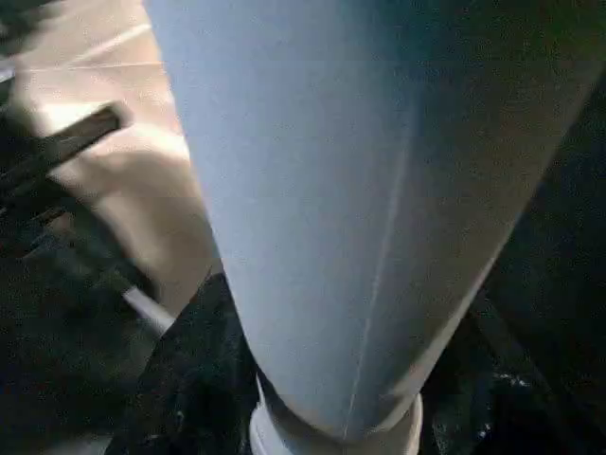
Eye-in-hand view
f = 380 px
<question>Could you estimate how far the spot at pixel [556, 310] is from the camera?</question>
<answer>0.190 metres</answer>
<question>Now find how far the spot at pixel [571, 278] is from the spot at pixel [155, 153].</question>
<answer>0.265 metres</answer>
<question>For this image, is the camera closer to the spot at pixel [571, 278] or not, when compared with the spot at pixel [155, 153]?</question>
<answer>yes</answer>
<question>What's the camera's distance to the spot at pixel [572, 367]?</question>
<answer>0.174 metres</answer>
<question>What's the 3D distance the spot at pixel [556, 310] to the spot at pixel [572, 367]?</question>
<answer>0.029 metres</answer>
